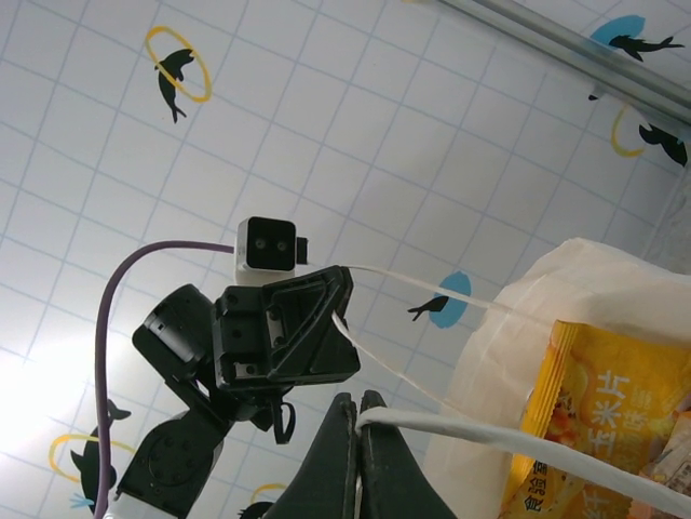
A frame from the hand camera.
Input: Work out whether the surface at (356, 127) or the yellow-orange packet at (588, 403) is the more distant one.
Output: the surface at (356, 127)
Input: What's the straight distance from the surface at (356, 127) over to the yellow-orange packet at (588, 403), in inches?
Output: 17.8 inches
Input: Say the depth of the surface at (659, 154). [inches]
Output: 23.6 inches
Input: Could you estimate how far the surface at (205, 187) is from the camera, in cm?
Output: 57.8 centimeters
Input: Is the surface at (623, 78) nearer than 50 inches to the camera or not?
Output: yes
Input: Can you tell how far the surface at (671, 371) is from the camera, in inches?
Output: 9.3 inches
